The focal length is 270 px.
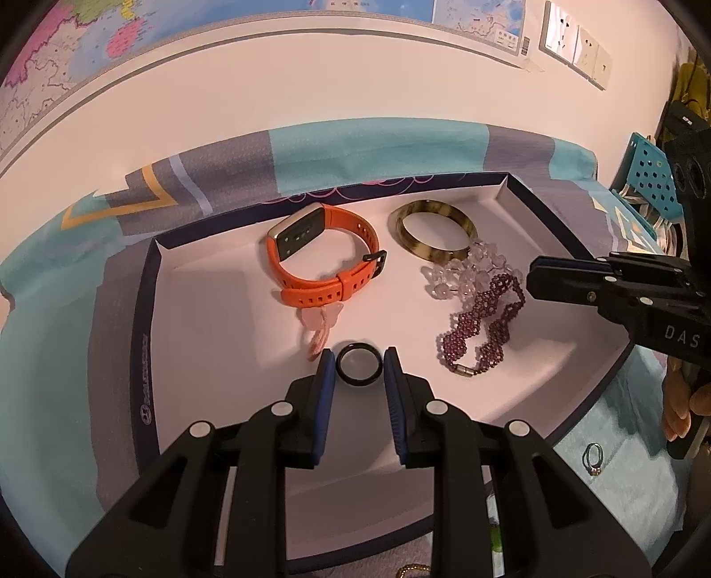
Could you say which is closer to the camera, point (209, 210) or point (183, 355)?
point (183, 355)

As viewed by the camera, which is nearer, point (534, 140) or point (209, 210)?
point (209, 210)

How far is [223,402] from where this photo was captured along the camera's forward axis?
0.11 metres

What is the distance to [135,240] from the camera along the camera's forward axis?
0.20 metres

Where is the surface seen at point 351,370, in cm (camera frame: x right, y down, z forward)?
(-0.3, 4.0, 12.8)

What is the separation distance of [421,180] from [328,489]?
202 millimetres

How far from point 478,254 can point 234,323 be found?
148 mm

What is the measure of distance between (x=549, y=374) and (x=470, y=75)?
303 mm

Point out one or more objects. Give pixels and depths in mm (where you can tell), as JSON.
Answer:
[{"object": "pale pink charm", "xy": [321, 323], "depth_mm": 140}, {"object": "black ring", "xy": [359, 366]}, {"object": "shallow white-lined box", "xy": [147, 311], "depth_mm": 116}, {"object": "teal-and-grey patterned cloth", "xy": [45, 356]}, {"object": "stone", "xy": [593, 458]}]

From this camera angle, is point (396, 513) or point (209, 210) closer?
point (396, 513)

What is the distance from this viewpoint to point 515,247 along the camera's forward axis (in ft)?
0.63

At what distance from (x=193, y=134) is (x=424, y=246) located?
21.7cm

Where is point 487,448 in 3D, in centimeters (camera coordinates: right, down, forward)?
(3.8, 4.7, 6.3)

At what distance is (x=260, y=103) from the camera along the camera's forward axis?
18.7cm

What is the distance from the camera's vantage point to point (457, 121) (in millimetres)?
258

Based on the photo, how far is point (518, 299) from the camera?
0.464 feet

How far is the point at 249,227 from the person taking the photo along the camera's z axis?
16.5cm

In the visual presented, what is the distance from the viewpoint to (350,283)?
14.4 cm
